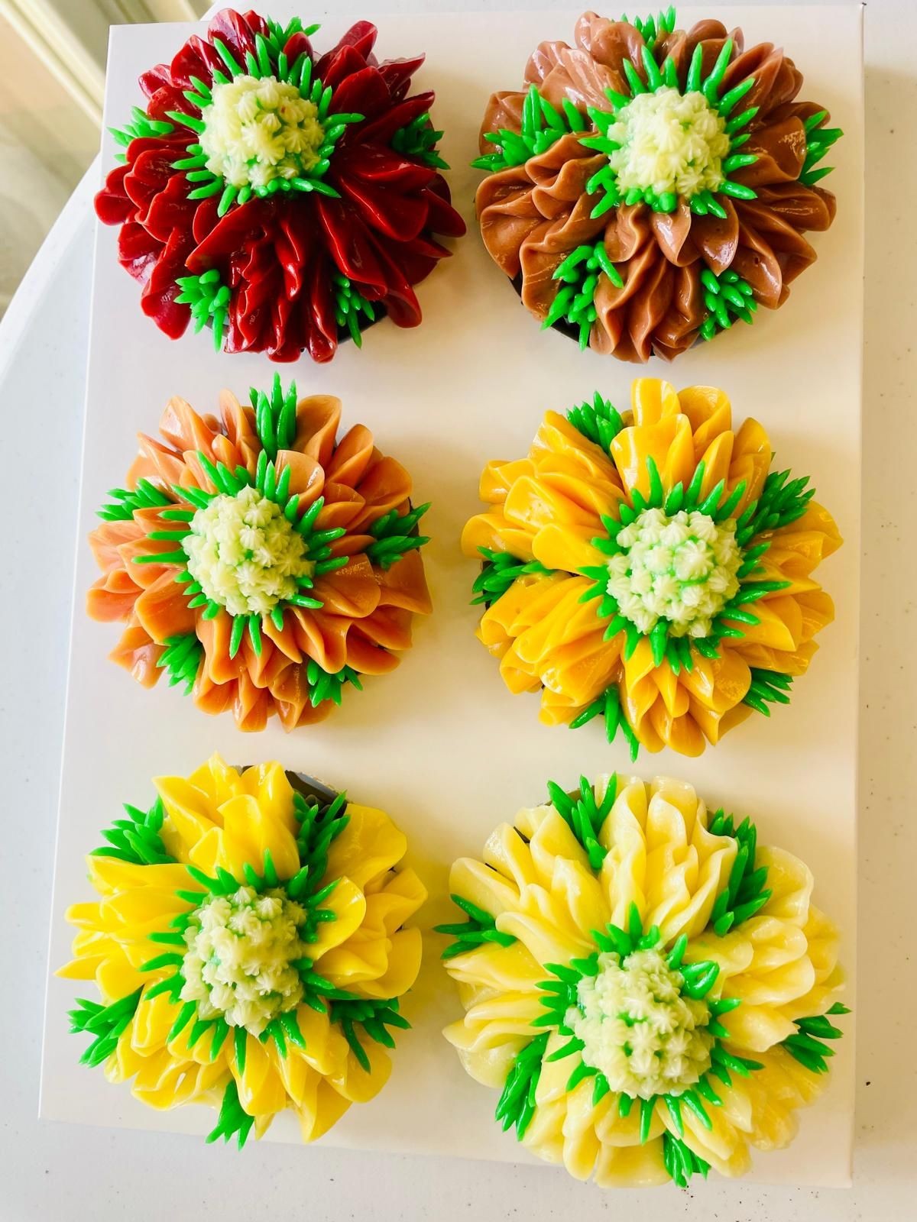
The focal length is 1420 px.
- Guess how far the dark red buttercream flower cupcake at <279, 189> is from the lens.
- 11.3 inches.
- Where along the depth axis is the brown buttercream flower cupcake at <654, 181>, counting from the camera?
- 10.9 inches.
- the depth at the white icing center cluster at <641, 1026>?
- 10.3 inches.
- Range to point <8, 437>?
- 13.5 inches.
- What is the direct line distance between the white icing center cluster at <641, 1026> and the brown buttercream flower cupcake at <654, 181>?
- 6.3 inches.
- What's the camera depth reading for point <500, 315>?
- 12.2 inches.
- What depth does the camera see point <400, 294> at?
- 11.7 inches.
